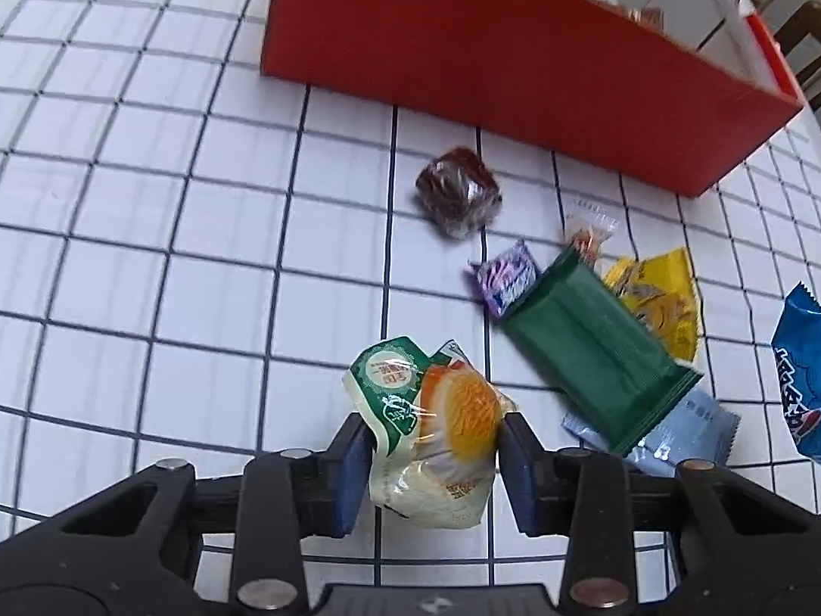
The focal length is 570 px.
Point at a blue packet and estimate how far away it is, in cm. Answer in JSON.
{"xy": [812, 349], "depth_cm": 18.5}
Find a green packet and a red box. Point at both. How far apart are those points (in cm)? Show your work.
Green packet: at (568, 325), depth ~ 25.1 cm
Red box: at (379, 10), depth ~ 23.0 cm
Offset across the image ~ 16.3 cm
Depth offset = 25.1 - 23.0 = 2.1 cm
Total distance = sqrt(offset across the image**2 + depth offset**2) = sqrt(16.3**2 + 2.1**2) = 16.4 cm
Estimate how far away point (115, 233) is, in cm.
21.3
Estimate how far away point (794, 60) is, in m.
0.865
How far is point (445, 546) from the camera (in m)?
0.211
